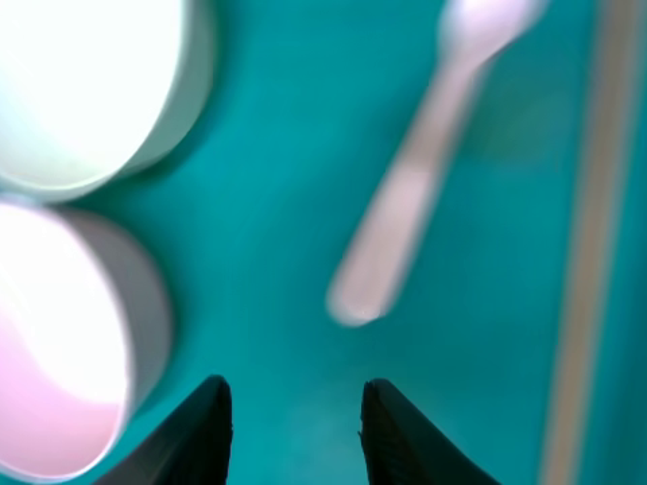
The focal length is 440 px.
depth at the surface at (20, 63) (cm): 16.5
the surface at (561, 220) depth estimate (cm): 15.9
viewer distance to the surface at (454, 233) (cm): 16.8
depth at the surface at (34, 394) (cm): 20.0
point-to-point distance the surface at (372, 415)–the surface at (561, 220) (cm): 11.2
